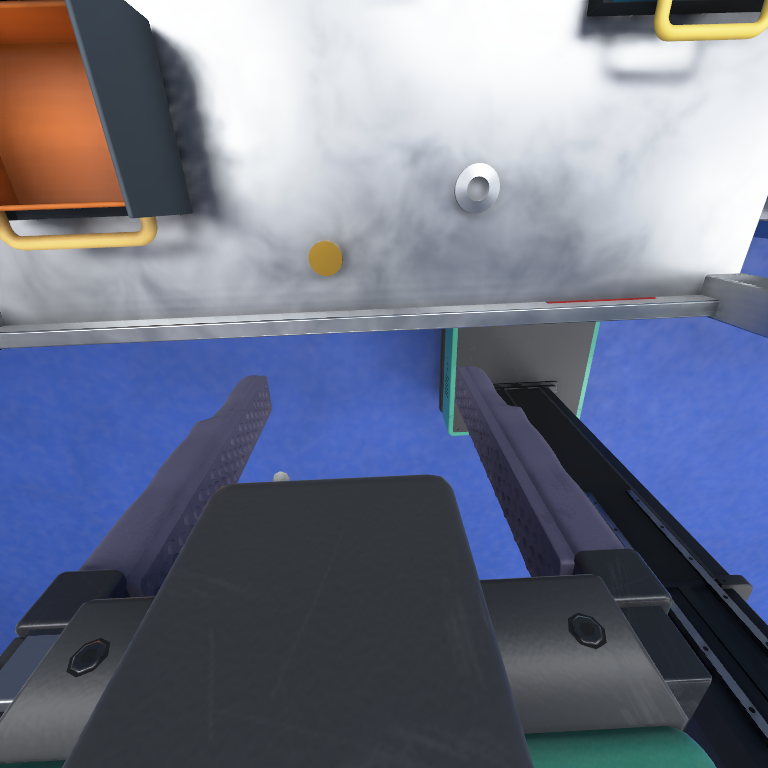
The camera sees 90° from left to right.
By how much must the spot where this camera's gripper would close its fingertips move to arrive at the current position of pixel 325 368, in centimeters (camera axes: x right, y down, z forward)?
(-19.0, -5.5, 114.0)

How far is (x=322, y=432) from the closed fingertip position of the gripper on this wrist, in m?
1.281

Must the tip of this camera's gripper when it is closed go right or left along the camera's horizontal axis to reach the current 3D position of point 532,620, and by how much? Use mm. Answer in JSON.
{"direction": "right", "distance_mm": 30}

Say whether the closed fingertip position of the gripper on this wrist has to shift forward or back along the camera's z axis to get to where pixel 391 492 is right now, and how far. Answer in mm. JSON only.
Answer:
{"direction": "back", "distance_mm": 122}

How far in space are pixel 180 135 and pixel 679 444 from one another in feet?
6.047

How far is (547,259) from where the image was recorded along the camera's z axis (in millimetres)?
340

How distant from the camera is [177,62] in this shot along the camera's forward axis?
0.271 metres

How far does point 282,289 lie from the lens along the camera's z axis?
0.341 m

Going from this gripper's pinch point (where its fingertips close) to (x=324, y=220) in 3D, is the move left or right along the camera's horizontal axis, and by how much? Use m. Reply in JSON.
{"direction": "left", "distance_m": 0.040}

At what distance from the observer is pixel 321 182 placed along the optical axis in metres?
0.307

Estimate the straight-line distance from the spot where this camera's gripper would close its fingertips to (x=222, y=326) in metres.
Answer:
0.214

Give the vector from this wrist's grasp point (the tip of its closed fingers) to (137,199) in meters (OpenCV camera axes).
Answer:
(-0.142, -0.115, 0.068)

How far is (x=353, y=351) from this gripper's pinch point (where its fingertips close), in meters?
1.127

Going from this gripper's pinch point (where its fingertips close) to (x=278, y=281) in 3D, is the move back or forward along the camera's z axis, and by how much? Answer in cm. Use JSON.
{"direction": "forward", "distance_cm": 17.0}

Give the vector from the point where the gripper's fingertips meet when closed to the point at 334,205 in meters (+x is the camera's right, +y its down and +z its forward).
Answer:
(-0.031, -0.148, 0.146)

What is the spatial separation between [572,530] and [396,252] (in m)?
0.291

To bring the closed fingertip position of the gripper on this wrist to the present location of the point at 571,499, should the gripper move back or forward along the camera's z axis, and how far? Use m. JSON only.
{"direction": "back", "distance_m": 0.079}

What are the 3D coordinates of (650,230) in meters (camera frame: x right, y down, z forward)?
(0.230, -0.133, 0.333)

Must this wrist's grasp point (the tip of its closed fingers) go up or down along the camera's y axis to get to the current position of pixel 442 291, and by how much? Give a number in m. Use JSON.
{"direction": "up", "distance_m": 0.086}

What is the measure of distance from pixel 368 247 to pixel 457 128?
11.1 centimetres
